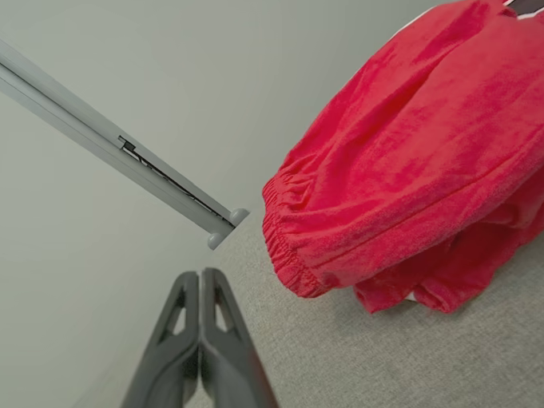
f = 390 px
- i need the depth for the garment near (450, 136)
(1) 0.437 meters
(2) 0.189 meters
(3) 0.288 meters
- (2) 0.189 meters
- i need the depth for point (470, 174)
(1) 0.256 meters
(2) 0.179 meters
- (2) 0.179 meters
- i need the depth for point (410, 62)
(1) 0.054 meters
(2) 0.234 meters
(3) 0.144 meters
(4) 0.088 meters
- (2) 0.234 meters
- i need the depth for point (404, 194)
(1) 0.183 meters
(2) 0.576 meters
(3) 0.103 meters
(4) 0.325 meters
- (1) 0.183 meters
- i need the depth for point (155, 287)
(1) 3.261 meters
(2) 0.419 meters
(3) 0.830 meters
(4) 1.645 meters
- (3) 0.830 meters
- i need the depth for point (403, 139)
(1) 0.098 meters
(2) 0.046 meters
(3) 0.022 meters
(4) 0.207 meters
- (4) 0.207 meters
